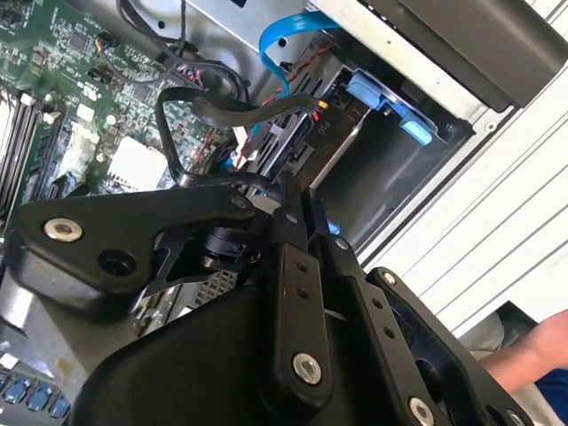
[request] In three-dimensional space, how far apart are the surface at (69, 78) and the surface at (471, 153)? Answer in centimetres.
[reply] roughly 31.6cm
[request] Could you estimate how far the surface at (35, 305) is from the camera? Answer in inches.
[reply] roughly 2.6in
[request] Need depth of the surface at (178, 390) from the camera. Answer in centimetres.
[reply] roughly 5.9cm
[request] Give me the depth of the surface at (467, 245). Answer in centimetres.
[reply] roughly 38.8cm
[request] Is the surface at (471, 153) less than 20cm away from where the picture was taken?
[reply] yes
